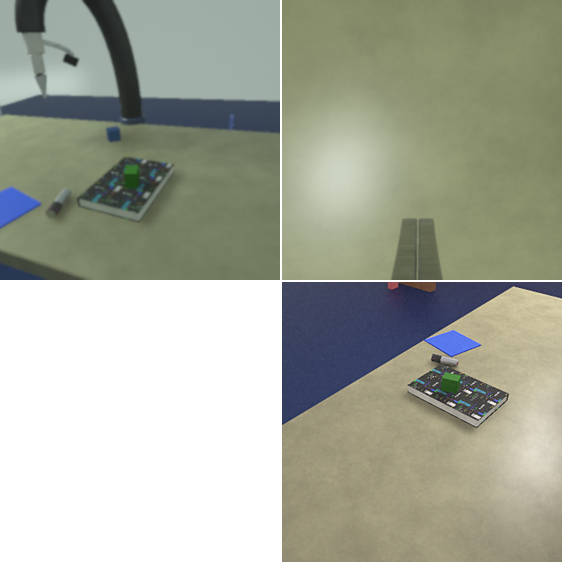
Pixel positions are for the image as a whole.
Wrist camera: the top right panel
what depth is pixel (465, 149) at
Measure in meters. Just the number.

0.245

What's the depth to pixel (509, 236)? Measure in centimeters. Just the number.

29.7

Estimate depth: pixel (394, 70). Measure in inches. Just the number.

8.3

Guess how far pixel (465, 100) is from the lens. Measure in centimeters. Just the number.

22.5

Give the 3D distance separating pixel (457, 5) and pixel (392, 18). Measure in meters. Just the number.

0.043

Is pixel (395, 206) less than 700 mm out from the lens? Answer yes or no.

yes

